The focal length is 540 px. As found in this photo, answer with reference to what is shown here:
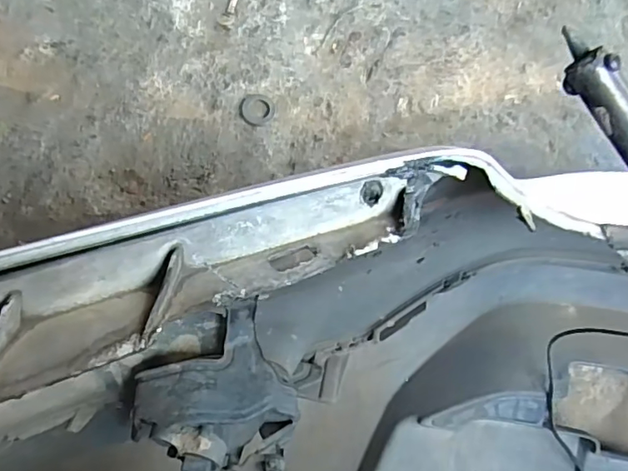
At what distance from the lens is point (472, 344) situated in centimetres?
57.9

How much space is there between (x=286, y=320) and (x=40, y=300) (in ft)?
1.051

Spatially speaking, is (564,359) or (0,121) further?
(0,121)

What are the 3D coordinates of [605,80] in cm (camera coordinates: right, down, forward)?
(7.8, -4.1, 15.7)

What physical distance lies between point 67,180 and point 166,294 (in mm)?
573

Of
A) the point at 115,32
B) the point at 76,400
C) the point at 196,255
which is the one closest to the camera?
the point at 196,255

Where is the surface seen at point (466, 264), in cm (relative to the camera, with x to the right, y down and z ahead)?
(15.0, 3.0, 56.2)

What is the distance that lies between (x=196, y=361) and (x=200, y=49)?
0.487 metres

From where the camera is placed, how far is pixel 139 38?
74.8 cm

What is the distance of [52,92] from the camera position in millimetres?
718

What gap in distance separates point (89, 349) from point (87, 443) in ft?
1.302

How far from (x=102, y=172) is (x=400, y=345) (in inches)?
16.80

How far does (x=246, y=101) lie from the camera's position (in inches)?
28.08

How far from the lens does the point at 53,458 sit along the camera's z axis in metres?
0.465

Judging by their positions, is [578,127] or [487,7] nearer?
[578,127]

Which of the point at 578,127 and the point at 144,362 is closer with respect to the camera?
the point at 144,362

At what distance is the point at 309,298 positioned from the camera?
0.475 meters

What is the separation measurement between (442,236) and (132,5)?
564 mm

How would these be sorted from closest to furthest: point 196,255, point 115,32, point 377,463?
point 196,255 → point 377,463 → point 115,32

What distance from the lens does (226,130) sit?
703 mm

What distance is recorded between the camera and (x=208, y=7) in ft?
2.553

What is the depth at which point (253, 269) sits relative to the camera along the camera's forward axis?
0.181m

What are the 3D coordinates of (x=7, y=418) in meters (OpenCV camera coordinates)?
(-0.237, 0.141, 0.387)
